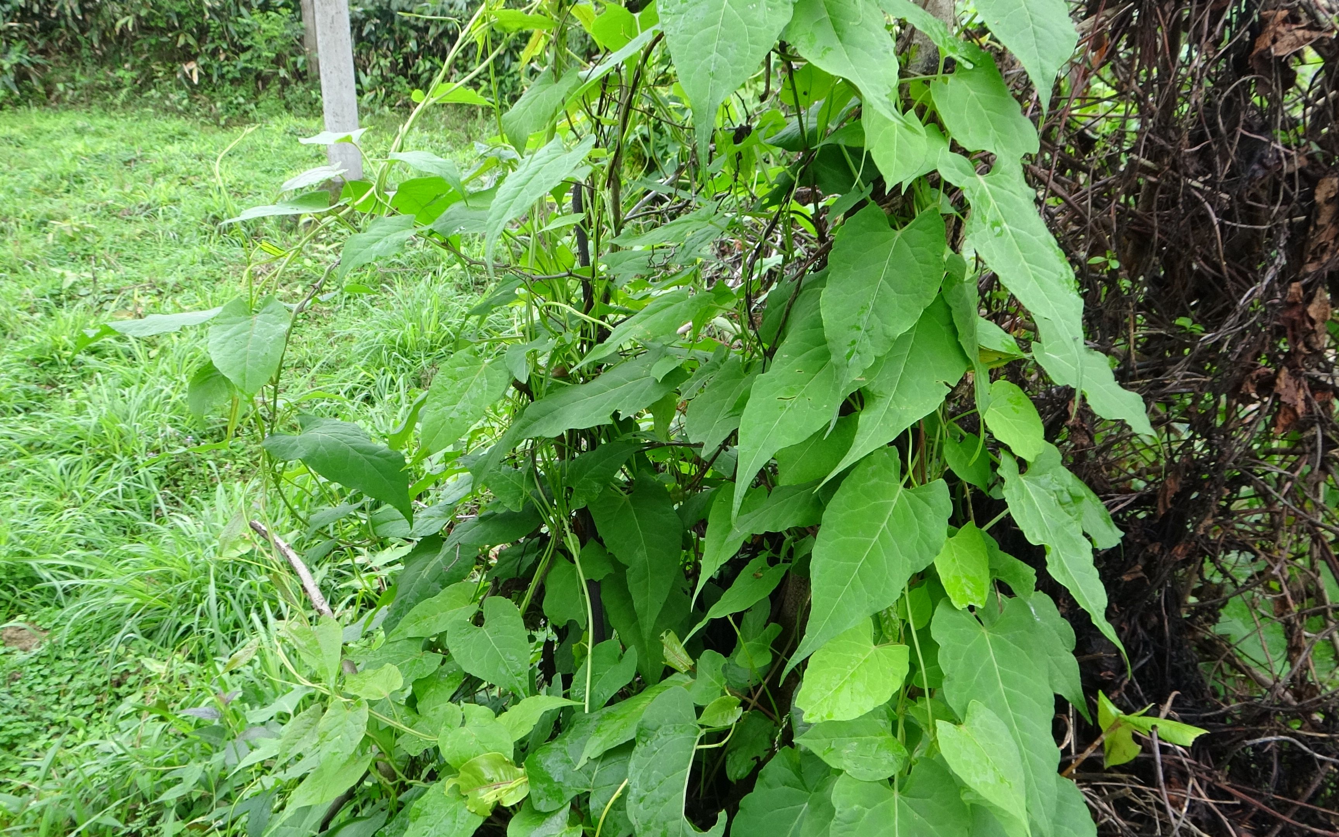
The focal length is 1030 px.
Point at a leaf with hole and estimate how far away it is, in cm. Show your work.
Location: (872, 546)
Edges: (794, 664), (899, 458)
Apparent span = √((899 − 794)² + (664 − 458)²) = 231 px
True span ≈ 15.8 cm
Distance = focal length × true span / apparent span = 1030 × 15.8 / 231 = 70.5 cm
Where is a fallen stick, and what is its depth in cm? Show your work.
Location: (296, 568)
Edges: (257, 520), (332, 615)
Apparent span = √((332 − 257)² + (615 − 520)²) = 121 px
True span ≈ 13.8 cm
Distance = focal length × true span / apparent span = 1030 × 13.8 / 121 = 117.5 cm
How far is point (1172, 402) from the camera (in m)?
0.96
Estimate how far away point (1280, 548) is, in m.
0.94
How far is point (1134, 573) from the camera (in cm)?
97.7
